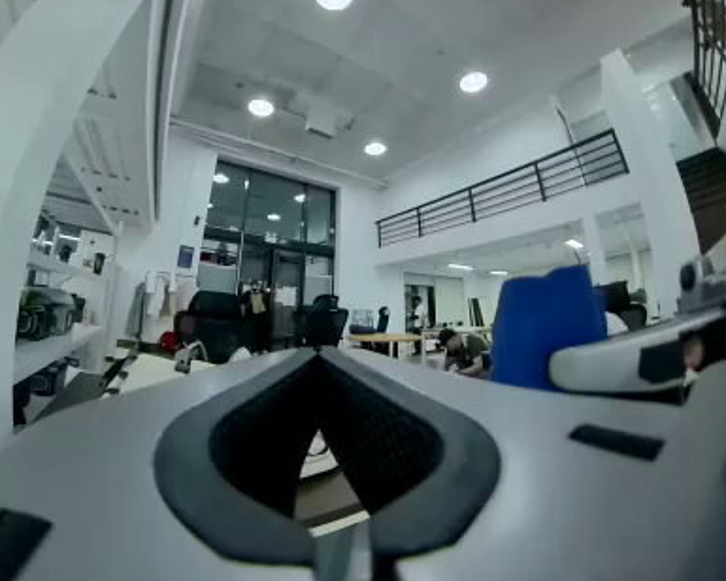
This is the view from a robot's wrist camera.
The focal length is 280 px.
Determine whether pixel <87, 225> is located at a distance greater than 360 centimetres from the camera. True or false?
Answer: false
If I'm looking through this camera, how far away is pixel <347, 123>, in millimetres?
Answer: roughly 6145 millimetres
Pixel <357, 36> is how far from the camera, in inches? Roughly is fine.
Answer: roughly 150 inches
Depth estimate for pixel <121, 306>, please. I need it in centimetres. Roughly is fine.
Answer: roughly 426 centimetres
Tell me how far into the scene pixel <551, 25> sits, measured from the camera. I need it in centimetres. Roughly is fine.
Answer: roughly 333 centimetres
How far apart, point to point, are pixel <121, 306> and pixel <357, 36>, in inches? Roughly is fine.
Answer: roughly 266 inches
